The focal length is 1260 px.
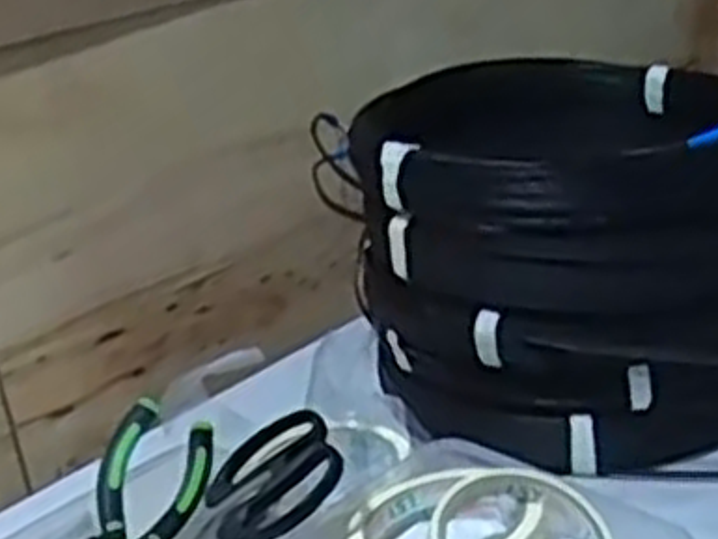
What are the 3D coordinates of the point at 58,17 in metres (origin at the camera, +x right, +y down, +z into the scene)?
(-0.199, -0.167, 0.901)

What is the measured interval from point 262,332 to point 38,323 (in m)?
0.210

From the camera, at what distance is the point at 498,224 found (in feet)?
2.294

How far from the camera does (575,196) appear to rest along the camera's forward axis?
68.0 cm

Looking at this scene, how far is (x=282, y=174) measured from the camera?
3.602 feet

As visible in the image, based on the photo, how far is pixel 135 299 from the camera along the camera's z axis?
3.324 ft

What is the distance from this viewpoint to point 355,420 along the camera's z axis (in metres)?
0.760

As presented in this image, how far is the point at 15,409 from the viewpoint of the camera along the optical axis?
0.960 metres

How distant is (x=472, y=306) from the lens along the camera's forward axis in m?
0.724

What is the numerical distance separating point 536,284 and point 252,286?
0.435 meters

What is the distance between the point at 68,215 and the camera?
95.2 cm

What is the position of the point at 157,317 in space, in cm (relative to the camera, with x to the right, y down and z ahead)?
(-15.8, 4.0, 103.1)

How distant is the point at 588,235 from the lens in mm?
684

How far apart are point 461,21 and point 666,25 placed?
38.2 cm

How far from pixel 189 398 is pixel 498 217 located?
0.200 m

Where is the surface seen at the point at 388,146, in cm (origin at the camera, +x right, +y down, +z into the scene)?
(1.8, -7.0, 74.1)
